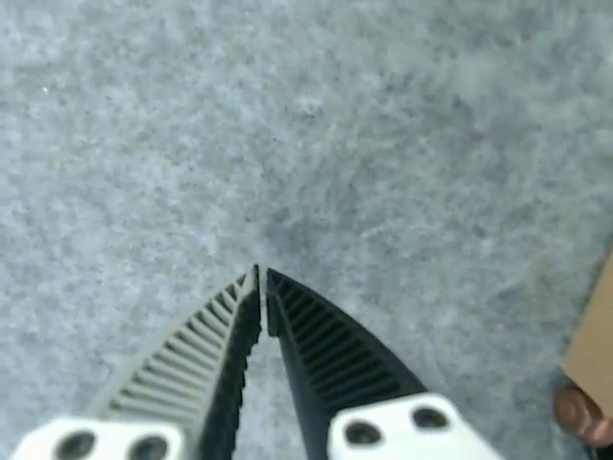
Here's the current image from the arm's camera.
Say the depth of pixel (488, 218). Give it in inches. 5.0 in
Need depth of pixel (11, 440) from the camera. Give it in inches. 5.5 in
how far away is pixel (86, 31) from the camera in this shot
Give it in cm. 10.9 cm
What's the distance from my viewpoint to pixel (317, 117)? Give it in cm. 11.7 cm
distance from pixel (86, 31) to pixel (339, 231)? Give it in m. 0.084 m
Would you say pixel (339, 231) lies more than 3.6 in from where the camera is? yep
